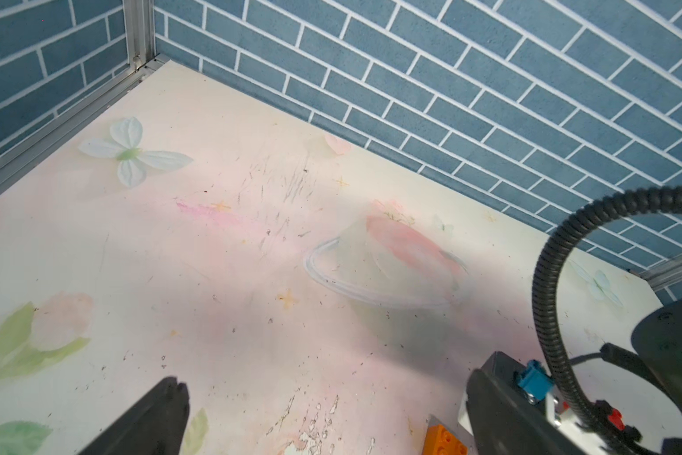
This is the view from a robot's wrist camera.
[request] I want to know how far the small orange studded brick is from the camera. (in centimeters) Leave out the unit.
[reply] 27.8
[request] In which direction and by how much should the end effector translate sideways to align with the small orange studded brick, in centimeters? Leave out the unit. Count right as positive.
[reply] 10.5
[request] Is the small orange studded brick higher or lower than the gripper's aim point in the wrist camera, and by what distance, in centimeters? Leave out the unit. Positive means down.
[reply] 21.7
